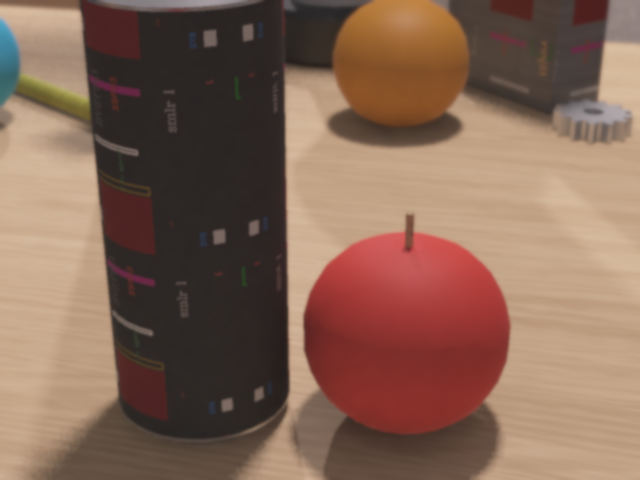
The point at (504, 30) appears at a camera distance of 592mm.
The gear at (592, 121) appears at a camera distance of 539mm.
The point at (291, 345) appears at a camera distance of 361mm.
The point at (63, 105) appears at a camera distance of 580mm.
The point at (259, 386) appears at a camera distance of 305mm.
The point at (43, 224) appears at a camera distance of 451mm.
The point at (608, 223) lies at roughly 451mm from the camera.
The camera sees the point at (293, 337) at a depth of 366mm.
